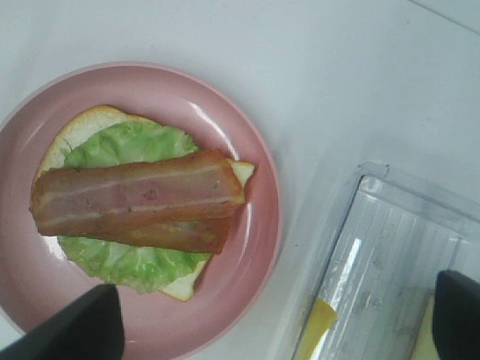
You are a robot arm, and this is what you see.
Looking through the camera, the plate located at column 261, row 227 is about 0.326 m away.
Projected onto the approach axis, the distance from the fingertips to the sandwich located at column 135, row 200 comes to 0.173 m.
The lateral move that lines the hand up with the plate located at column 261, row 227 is 0.003 m to the left.
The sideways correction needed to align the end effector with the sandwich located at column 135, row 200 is 0.087 m to the left.
